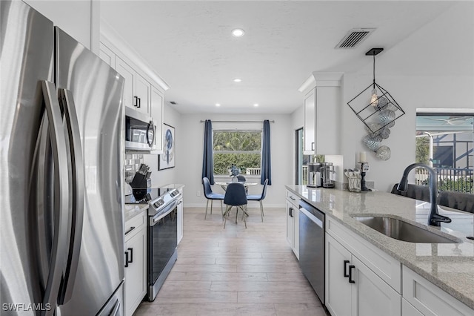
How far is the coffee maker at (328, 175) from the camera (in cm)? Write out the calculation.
Edges: (327, 162), (327, 188)
Real size ≈ 35.2 cm
Apparent size = 188 - 162 = 26 px
Focal length ≈ 240 px
Depth = focal length × real size / apparent size = 240 × 35.2 / 26 = 324.9 cm
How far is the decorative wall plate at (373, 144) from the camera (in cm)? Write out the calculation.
Edges: (362, 140), (381, 146)
Real size ≈ 25.1 cm
Apparent size = √((381 - 362)² + (146 - 140)²) = 20 px
Depth = focal length × real size / apparent size = 240 × 25.1 / 20 = 301.2 cm
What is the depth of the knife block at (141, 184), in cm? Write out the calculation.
Edges: (137, 171), (137, 201)
Real size ≈ 35.0 cm
Apparent size = 201 - 171 = 30 px
Depth = focal length × real size / apparent size = 240 × 35.0 / 30 = 280.0 cm
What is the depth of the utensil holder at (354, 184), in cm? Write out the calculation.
Edges: (356, 176), (356, 192)
Real size ≈ 19.0 cm
Apparent size = 192 - 176 = 16 px
Depth = focal length × real size / apparent size = 240 × 19.0 / 16 = 285.0 cm
